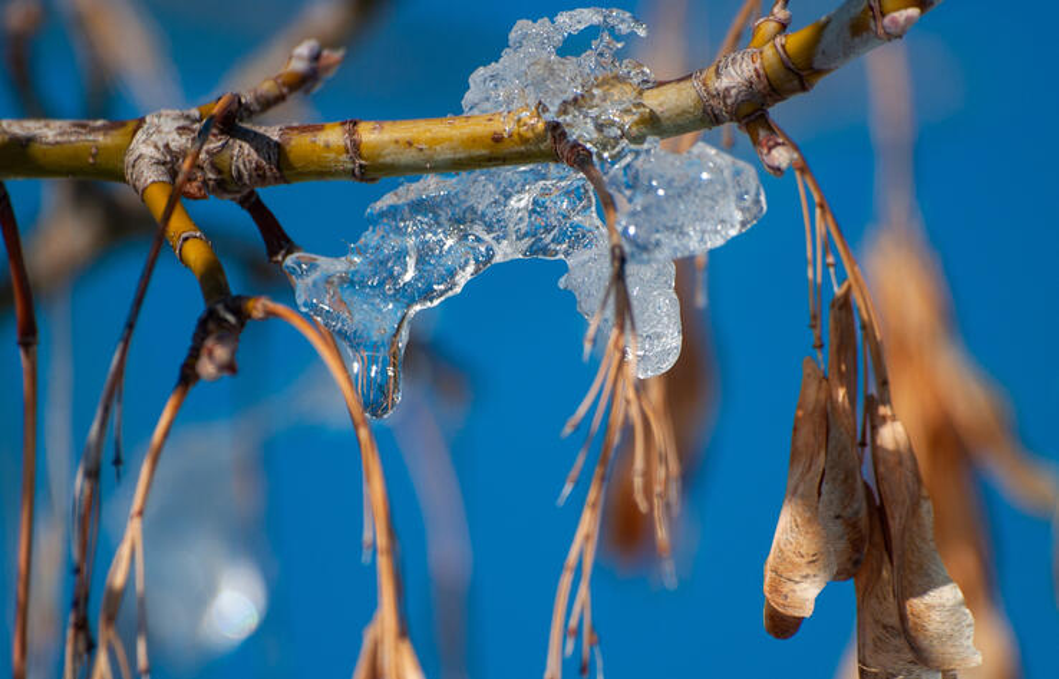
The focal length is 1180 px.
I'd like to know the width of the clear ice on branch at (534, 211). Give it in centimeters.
About 5.5 centimeters
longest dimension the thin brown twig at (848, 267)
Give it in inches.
About 1.4 inches
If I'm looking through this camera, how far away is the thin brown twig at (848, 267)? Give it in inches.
About 5.3 inches
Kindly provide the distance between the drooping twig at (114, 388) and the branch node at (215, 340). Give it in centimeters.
About 1.3 centimeters
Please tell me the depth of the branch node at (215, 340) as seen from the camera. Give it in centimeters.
About 12.4 centimeters
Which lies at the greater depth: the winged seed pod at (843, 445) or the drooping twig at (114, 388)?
The winged seed pod
